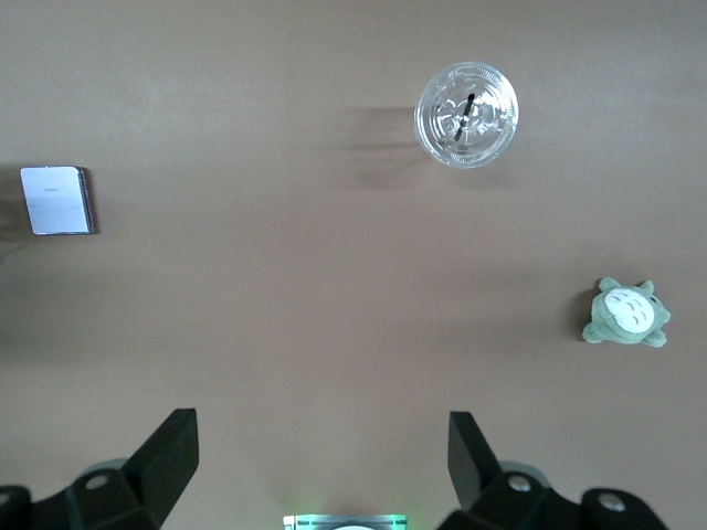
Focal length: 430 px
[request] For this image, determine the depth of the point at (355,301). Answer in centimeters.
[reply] 59.5 cm
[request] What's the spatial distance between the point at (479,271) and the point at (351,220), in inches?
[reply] 7.5 in
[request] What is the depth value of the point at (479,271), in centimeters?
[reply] 58.9 cm
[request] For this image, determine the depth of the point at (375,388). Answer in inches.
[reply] 24.6 in
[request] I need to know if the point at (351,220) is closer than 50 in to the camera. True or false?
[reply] true
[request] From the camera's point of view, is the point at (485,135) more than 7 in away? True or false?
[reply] true
